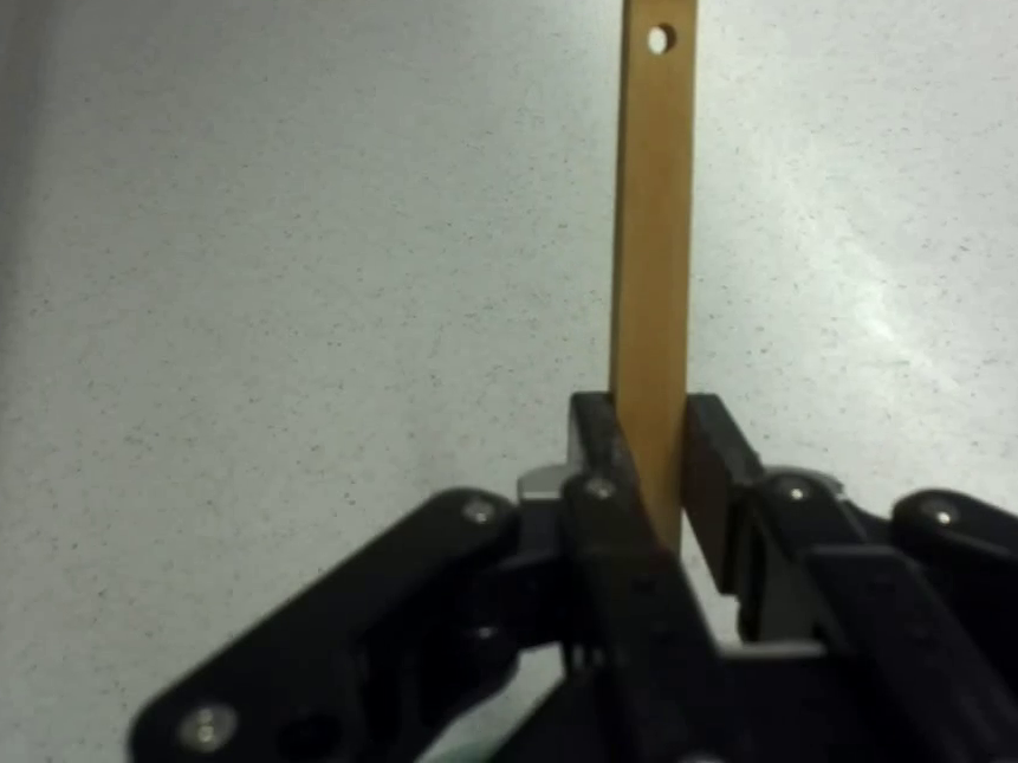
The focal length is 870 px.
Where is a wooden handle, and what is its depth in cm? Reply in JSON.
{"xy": [654, 152], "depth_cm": 15.8}
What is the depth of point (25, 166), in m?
0.51
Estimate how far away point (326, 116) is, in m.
0.47
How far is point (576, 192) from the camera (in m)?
0.40
